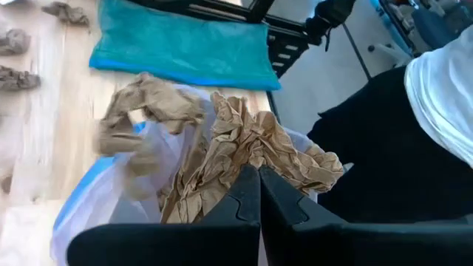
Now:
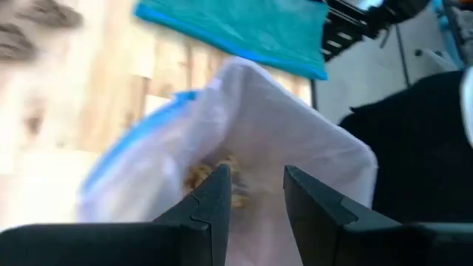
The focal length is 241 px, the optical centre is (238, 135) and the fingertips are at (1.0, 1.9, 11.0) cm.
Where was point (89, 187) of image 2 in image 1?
[58, 223]
